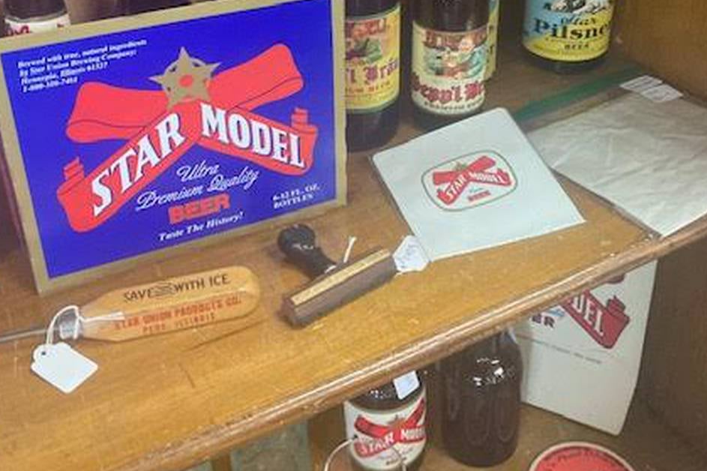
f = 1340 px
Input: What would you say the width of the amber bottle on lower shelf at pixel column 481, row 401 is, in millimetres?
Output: 57 millimetres
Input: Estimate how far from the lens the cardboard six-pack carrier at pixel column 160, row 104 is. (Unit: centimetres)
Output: 70.1 centimetres
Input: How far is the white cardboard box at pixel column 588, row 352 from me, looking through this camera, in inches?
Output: 40.2 inches
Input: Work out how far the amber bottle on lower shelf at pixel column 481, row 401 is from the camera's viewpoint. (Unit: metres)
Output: 0.992 metres
